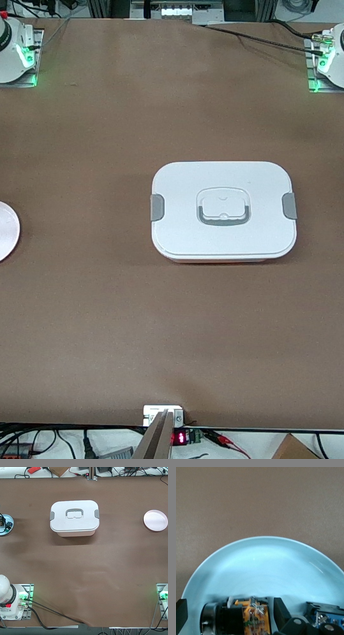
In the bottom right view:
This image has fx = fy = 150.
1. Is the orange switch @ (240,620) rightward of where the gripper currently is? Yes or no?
Yes
